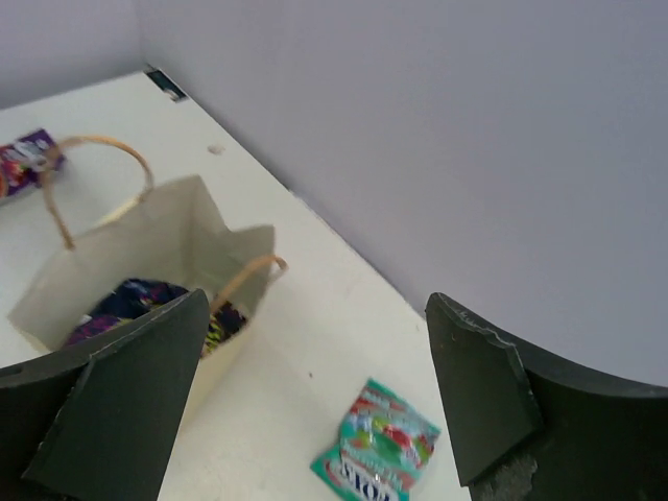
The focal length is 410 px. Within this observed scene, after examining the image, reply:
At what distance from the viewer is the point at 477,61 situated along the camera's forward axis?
44.5cm

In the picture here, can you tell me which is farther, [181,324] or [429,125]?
[429,125]

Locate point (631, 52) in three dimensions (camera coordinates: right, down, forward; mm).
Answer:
(262, -179, 355)

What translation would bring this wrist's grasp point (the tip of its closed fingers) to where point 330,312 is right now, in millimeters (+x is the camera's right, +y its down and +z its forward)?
(0, 75, 518)

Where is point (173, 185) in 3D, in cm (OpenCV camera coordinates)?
(-15.7, -7.0, 39.9)

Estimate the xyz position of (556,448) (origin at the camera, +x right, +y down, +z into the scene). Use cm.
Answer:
(3.8, 3.2, 6.8)

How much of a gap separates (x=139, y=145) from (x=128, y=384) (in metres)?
0.771

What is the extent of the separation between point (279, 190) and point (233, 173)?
92 mm

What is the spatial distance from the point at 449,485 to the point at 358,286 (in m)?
0.328

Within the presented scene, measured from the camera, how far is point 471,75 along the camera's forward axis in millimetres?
457

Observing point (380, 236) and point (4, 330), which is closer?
point (4, 330)

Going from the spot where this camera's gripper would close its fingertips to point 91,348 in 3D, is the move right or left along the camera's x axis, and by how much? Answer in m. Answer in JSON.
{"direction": "left", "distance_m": 0.048}

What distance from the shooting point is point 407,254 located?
2.199 ft

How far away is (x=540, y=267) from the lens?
518mm

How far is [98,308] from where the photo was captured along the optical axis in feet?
1.313

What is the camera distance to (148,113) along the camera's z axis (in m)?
0.805

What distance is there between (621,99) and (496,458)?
41.4 cm

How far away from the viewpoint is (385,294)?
716mm

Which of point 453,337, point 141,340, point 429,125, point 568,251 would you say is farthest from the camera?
point 429,125

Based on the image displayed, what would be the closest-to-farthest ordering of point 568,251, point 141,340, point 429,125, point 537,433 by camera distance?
1. point 537,433
2. point 141,340
3. point 568,251
4. point 429,125

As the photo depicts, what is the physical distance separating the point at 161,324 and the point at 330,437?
50.9 centimetres

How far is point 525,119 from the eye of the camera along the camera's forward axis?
1.448ft

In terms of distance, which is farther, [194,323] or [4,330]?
[4,330]

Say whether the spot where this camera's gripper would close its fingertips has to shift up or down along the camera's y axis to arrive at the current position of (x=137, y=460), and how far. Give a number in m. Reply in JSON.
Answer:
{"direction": "down", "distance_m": 0.032}

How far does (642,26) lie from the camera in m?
0.343

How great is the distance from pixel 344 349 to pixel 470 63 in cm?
42.8

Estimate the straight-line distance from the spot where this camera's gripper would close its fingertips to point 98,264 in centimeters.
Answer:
32.2
